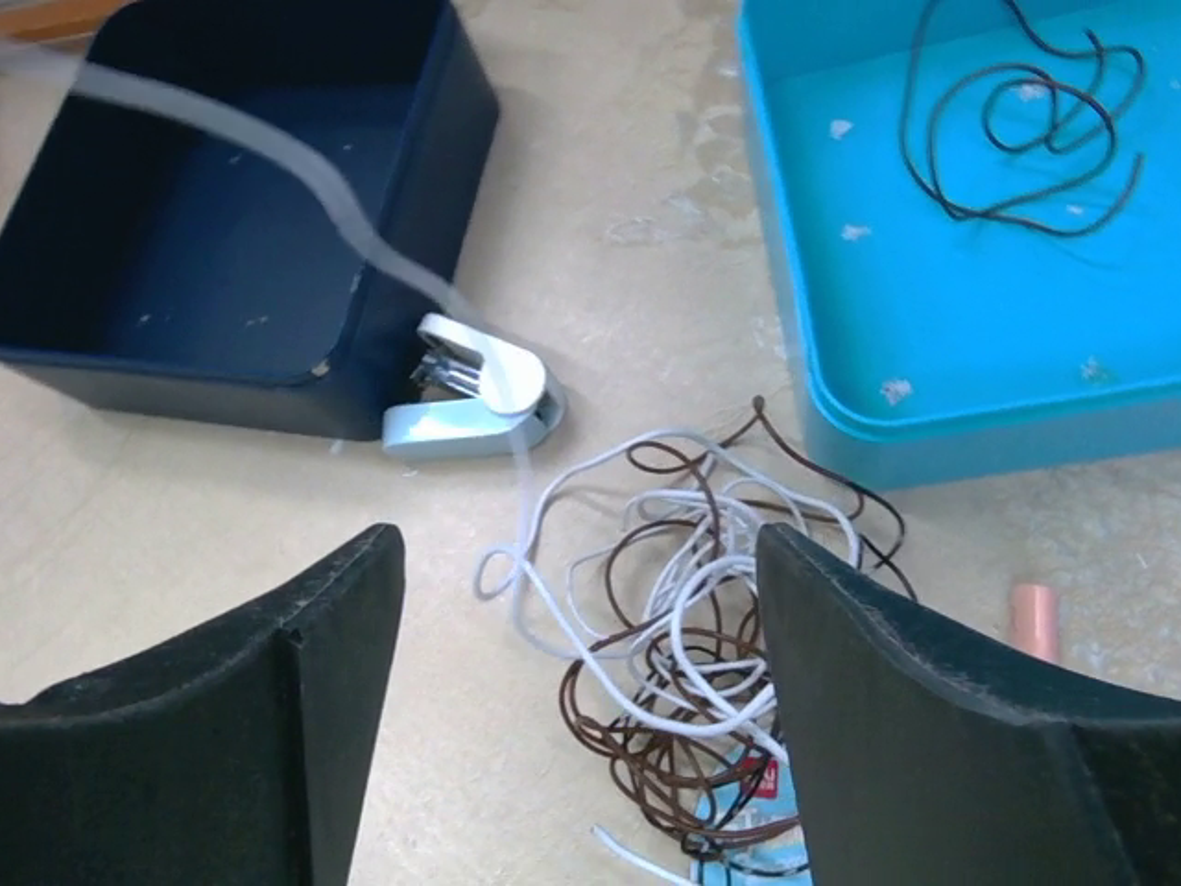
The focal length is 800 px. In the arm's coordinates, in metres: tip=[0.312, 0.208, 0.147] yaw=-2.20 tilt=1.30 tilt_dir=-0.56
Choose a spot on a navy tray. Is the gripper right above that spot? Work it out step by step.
Navy tray: pixel (178, 296)
Where the gripper would land: (674, 643)
Offset right in the image ≈ -0.230 m
Offset up in the image ≈ 0.175 m
Image right, in the arm's axes = (cos(yaw), sin(yaw)) = (cos(-2.20), sin(-2.20)) = (-0.589, -0.808)
Image up, in the arm's axes = (-sin(yaw), cos(yaw)) = (0.808, -0.589)
Move = offset right × image right + offset up × image up = -0.230 × (-0.589, -0.808) + 0.175 × (0.808, -0.589) = (0.277, 0.083) m
Goal = tip + move = (0.312, 0.208) + (0.277, 0.083) = (0.589, 0.291) m
Distance to move = √(0.277² + 0.083²) = 0.289 m
Lined up (within 0.02 m)? 0.289 ≥ 0.02, so no
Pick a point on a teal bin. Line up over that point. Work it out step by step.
Teal bin: pixel (1010, 349)
Where the gripper would land: (674, 643)
Offset right in the image ≈ 0.121 m
Offset up in the image ≈ 0.098 m
Image right, in the arm's axes = (cos(yaw), sin(yaw)) = (cos(-2.20), sin(-2.20)) = (-0.589, -0.808)
Image up, in the arm's axes = (-sin(yaw), cos(yaw)) = (0.808, -0.589)
Move = offset right × image right + offset up × image up = 0.121 × (-0.589, -0.808) + 0.098 × (0.808, -0.589) = (0.008, -0.155) m
Goal = tip + move = (0.312, 0.208) + (0.008, -0.155) = (0.320, 0.053) m
Distance to move = √(0.008² + (-0.155)²) = 0.155 m
Already lined up (within 0.02 m)? 0.155 ≥ 0.02, so no
